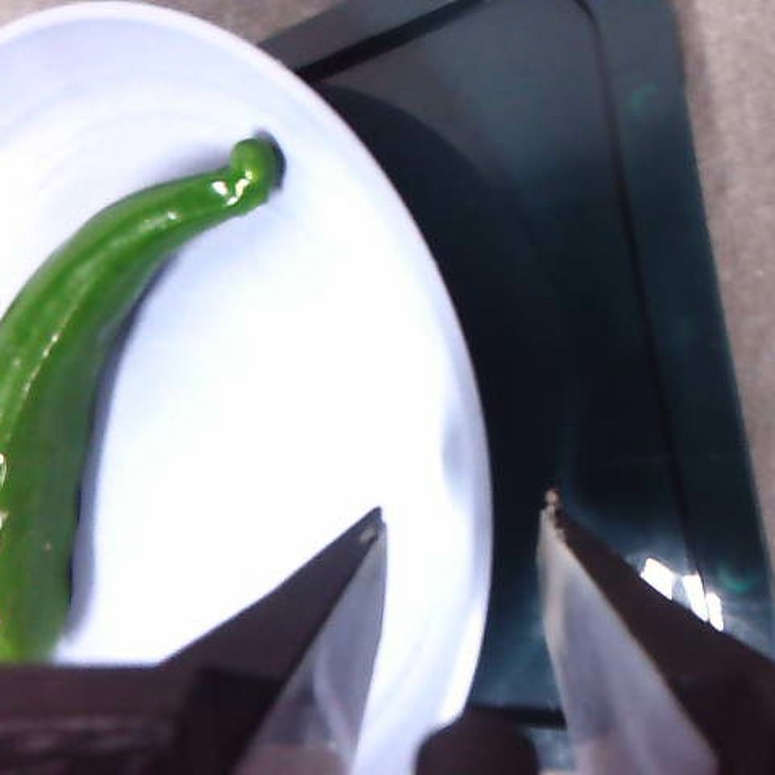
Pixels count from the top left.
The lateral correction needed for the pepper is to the left.
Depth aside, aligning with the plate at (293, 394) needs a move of four centimetres left and one centimetre up.
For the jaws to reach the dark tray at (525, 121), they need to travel one centimetre right, seven centimetres up and five centimetres forward.
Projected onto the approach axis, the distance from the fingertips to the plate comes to five centimetres.
